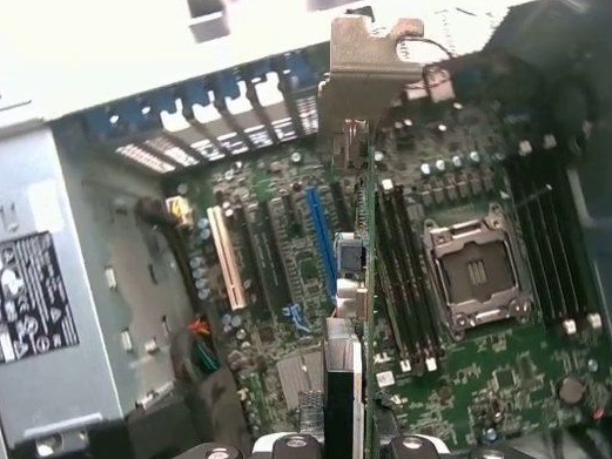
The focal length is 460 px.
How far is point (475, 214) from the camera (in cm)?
38.2
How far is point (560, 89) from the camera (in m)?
0.35
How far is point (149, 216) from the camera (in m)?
0.33
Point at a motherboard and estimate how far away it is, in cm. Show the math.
Position in the image: (491, 346)
Endpoints: (215, 343), (579, 228)
Span in the image = √((579 - 215)² + (343 - 228)²) = 382 px
Actual span ≈ 31.3 cm
Depth = focal length · actual span / span in the image = 460 · 31.3 / 382 = 37.7 cm
